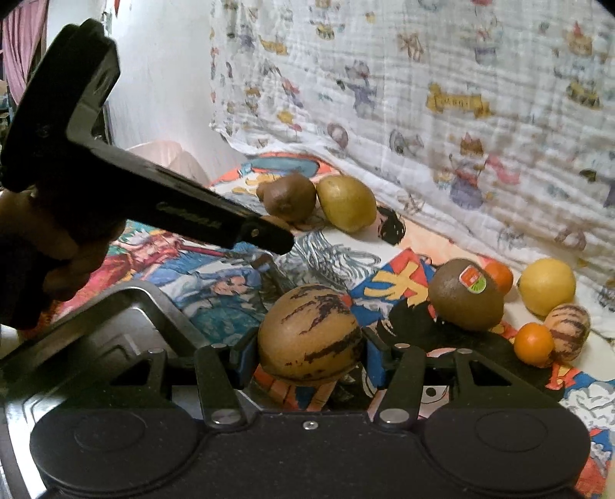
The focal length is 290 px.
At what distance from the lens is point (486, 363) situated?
7.5cm

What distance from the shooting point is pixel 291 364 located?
0.364 ft

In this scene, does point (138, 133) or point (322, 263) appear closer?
point (322, 263)

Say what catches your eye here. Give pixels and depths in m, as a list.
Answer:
- black tray [115, 326]: 0.191 m

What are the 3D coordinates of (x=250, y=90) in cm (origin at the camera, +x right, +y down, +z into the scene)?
(-11.2, -32.3, 45.3)

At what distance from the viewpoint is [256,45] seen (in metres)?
0.396

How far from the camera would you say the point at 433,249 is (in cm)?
28.4

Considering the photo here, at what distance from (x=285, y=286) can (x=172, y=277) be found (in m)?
0.102

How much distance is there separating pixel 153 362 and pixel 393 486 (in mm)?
74

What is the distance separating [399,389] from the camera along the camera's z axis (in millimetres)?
68

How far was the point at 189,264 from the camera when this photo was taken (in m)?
0.248

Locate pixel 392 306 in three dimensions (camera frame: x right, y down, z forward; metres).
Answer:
(0.065, 0.033, 0.222)

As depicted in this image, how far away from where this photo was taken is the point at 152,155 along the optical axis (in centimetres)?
90.6

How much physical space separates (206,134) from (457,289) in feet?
2.470

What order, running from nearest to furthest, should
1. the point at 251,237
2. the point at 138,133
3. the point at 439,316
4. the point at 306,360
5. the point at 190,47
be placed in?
the point at 306,360
the point at 251,237
the point at 439,316
the point at 190,47
the point at 138,133

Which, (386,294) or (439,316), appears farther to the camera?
(386,294)

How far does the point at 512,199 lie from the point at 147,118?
4.876 feet

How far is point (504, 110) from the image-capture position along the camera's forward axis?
198 mm
